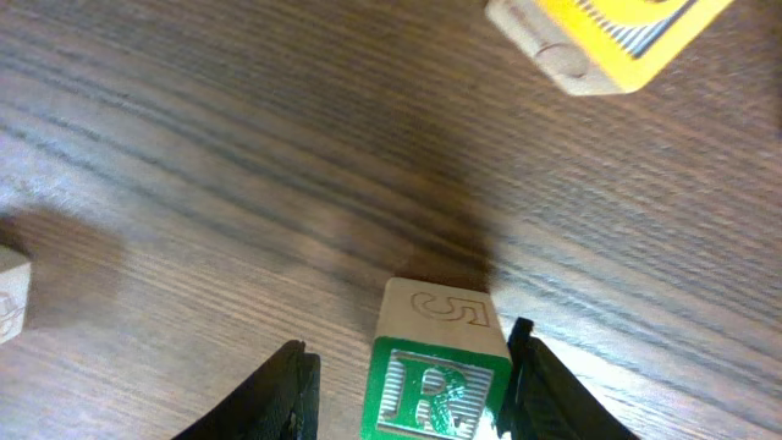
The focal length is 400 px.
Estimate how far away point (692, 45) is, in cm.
9.1
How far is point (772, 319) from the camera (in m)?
0.107
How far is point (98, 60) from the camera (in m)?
0.105
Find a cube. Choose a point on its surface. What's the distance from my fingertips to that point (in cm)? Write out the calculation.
Where the fingertips would meet: at (386, 364), depth ≈ 9.5 cm
Cube: at (441, 366), depth ≈ 8.1 cm
Forward = object depth − fingertip depth = 8.1 − 9.5 = -1.4 cm
Right of the fingertips ≈ 1.1 cm
Down from the fingertips ≈ -0.5 cm
Total distance = √(forward² + right² + down²) = √((-1.4)² + 1.1² + (-0.5)²) = 1.8 cm
